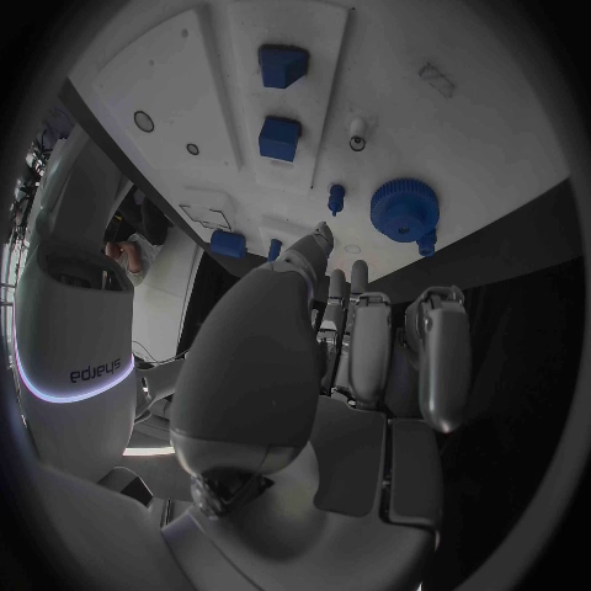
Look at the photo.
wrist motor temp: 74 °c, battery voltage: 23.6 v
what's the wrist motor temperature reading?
74 °c
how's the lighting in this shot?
it's pretty dim, with the edges of the view falling into darkness.
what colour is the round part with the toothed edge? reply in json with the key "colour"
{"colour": "blue"}
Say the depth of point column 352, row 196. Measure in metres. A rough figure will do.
0.13
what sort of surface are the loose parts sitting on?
a pale, flat tabletop or board
